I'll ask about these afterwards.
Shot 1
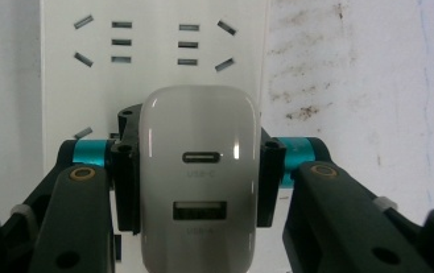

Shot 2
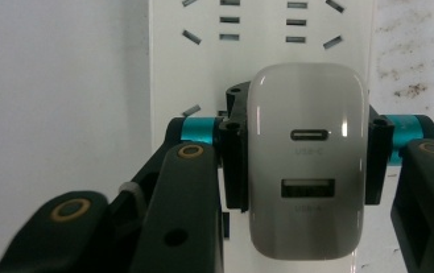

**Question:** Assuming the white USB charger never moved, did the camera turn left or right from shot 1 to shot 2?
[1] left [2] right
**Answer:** [1]

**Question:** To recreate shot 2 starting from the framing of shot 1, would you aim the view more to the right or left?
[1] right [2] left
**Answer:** [2]

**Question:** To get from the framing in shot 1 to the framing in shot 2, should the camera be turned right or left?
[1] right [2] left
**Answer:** [2]

